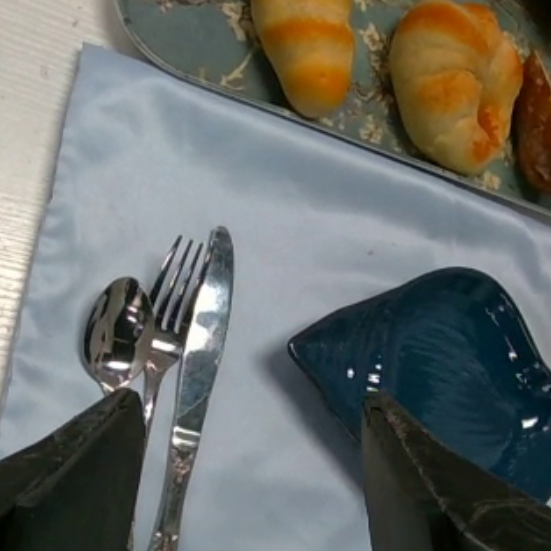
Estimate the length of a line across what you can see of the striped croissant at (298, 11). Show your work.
Real span ≈ 5.7 cm
Edges: (251, 13), (351, 9)
Span in the image = √((351 − 251)² + (13 − 9)²) = 100 px
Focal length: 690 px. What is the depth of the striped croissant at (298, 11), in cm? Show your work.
Distance from the camera = focal length × real span ÷ span in the image = 690 × 5.7 ÷ 100 = 39.3 cm
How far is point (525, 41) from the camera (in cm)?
51.4
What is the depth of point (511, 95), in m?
0.47
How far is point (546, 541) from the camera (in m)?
0.07
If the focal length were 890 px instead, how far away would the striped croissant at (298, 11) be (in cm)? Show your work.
Distance from the camera = focal length × real span ÷ span in the image = 890 × 5.7 ÷ 100 = 50.7 cm
